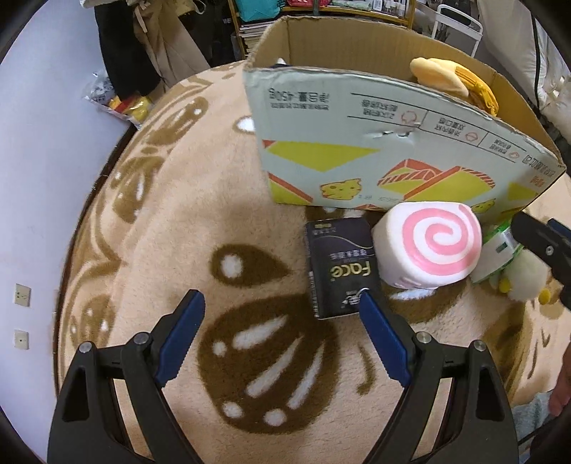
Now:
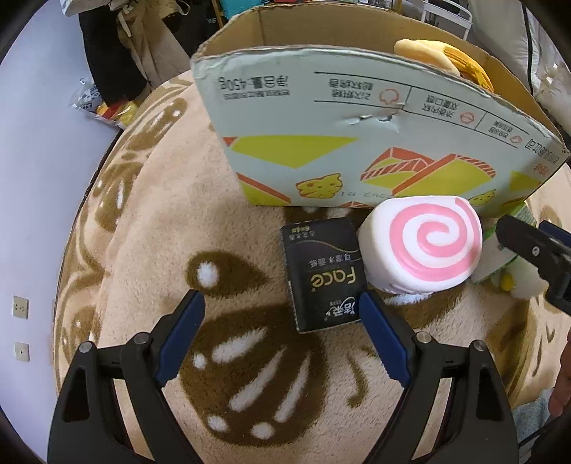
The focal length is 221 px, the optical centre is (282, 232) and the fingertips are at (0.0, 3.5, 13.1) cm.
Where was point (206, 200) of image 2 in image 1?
[232, 196]
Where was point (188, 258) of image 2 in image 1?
[212, 249]
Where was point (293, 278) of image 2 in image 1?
[315, 269]
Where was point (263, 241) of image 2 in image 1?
[286, 236]
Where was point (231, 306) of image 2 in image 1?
[253, 296]
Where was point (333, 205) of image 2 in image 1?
[350, 206]
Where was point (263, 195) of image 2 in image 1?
[288, 194]
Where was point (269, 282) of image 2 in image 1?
[292, 273]
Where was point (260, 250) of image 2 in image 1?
[283, 244]
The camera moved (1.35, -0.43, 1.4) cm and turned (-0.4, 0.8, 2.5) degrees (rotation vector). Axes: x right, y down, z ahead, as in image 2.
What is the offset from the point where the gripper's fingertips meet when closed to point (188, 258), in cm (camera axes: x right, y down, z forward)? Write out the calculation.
In image 1: (212, 249)
Lens distortion: too large to triangulate
Estimated depth ≈ 15.3 cm
Right of the camera ≈ -7.0 cm
Down from the camera ≈ 1.9 cm
Offset = (right, down, depth) − fingertips = (-7.0, 1.9, 15.3) − (0.0, 3.5, 13.1) = (-7.0, -1.6, 2.2) cm
If I closed now, would that point be between the fingertips? no
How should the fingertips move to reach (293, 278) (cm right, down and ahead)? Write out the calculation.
In image 1: (315, 269)
Lens distortion: small
Without the rotation = (315, 269) rotated by (0.4, -0.8, -2.5) degrees = (313, 266)
Shift in x = 313 − 293 = 20 px
Pixels from centre = 313 − 282 = 31 px
Depth = (focal length × move right − pixels from centre × move ahead) / shift = (221 × 1.35 − 31 × 1.4) / 20 = (298.35 − 43.4) / 20 = 254.95 / 20 = 12.7 cm
Right of the camera = (x − centre x) × depth / focal length = (293 − 282) × 12.7 / 221 = 0.6 cm
Down from the camera = (y − centre y) × depth / focal length = (278 − 232) × 12.7 / 221 = 2.6 cm
Offset = (right, down, depth) − fingertips = (0.6, 2.6, 12.7) − (0.0, 3.5, 13.1) = (0.6, -0.9, -0.4) cm
If I closed now, would that point be between the fingertips? yes
